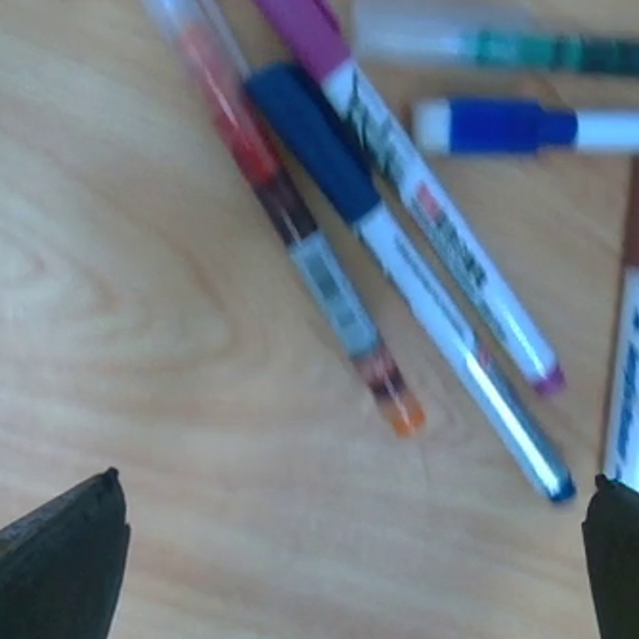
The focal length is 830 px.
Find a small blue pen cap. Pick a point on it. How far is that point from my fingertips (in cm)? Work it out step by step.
Where the fingertips would meet: at (357, 497), depth: about 14.9 cm
Small blue pen cap: at (286, 96), depth: about 18.8 cm
Ahead = object depth - fingertip depth = 18.8 - 14.9 = 3.9 cm
Right of the fingertips: about -1.7 cm
Down from the fingertips: about -8.6 cm
Total distance = sqrt(ahead^2 + right^2 + down^2) = sqrt(3.9^2 + (-1.7)^2 + (-8.6)^2) = 9.6 cm
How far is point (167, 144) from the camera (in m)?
0.196
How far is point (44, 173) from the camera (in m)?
0.193
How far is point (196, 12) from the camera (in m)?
0.183
